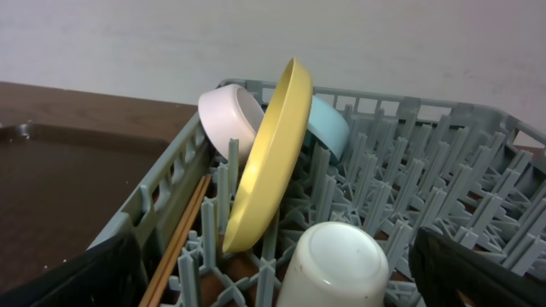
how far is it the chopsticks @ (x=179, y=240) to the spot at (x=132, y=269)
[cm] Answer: 19.9 centimeters
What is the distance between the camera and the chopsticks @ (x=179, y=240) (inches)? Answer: 10.9 inches
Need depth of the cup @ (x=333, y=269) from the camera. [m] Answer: 0.163 meters
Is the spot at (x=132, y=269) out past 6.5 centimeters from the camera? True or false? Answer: true
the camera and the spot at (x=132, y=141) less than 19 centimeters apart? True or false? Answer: false
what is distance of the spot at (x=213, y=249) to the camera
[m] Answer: 0.251 meters
